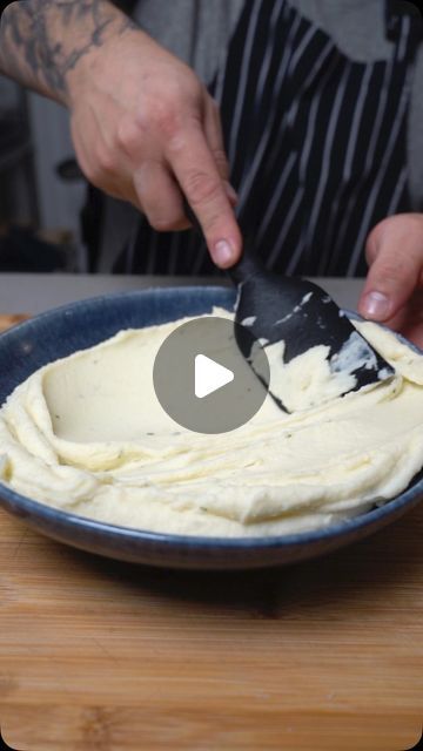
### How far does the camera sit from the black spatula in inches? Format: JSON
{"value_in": 28.0}

